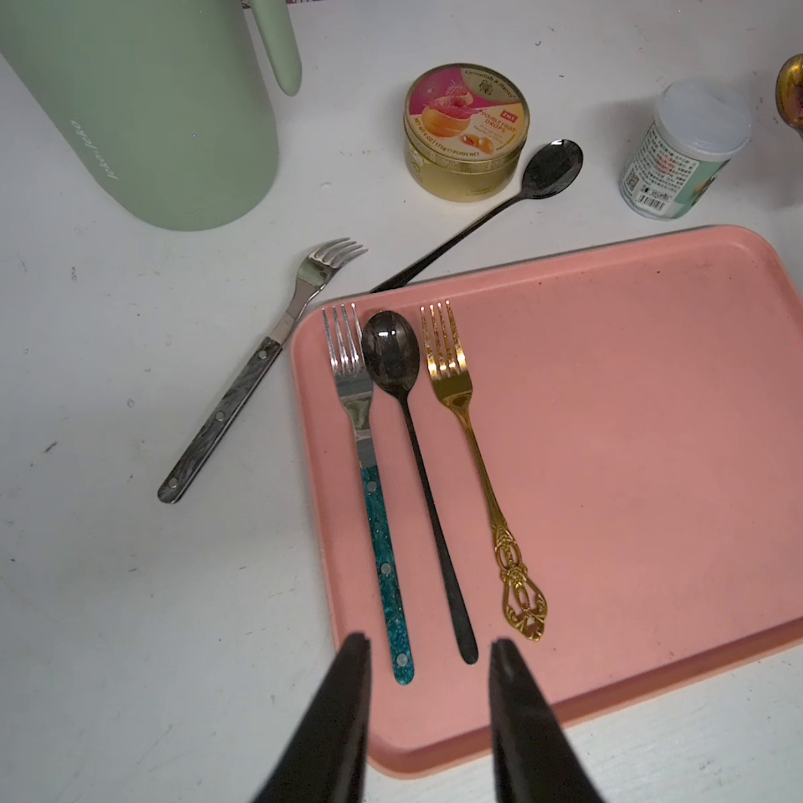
**Question:** Along the approach direction, how far is the gold fork @ (449, 373) past the fingertips?
**Answer:** 22.5 centimeters

**Question:** Along the approach direction, how far is the teal-handled fork @ (354, 384) past the fingertips?
**Answer:** 21.1 centimeters

**Question:** Along the approach direction, how far is the black spoon @ (390, 345) past the fingertips?
**Answer:** 22.3 centimeters

**Question:** Along the approach direction, how far is the pink tray @ (715, 517) past the fingertips?
**Answer:** 17.0 centimeters

**Question:** Lateral shift needed to align the end effector with the gold fork @ (449, 373)?
**Answer:** right by 1.0 centimeters

**Question:** Horizontal alignment with the black spoon @ (390, 345) requires moving which way, left or right?
**Answer:** left

